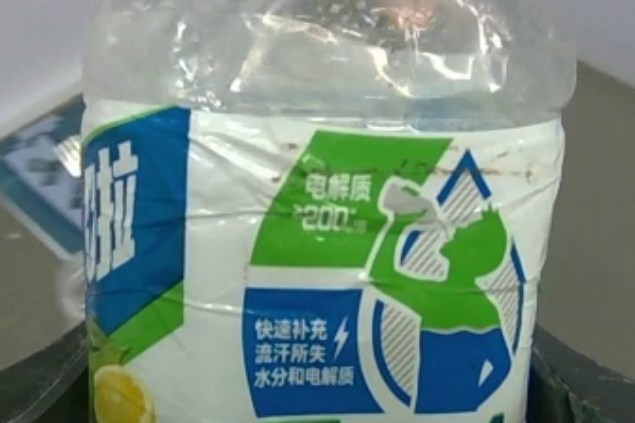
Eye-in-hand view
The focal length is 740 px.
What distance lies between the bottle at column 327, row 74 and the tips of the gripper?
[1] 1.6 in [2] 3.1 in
[2] 3.1 in

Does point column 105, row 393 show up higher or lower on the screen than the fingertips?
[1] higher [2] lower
[2] lower

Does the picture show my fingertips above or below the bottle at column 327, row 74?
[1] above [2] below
[2] below

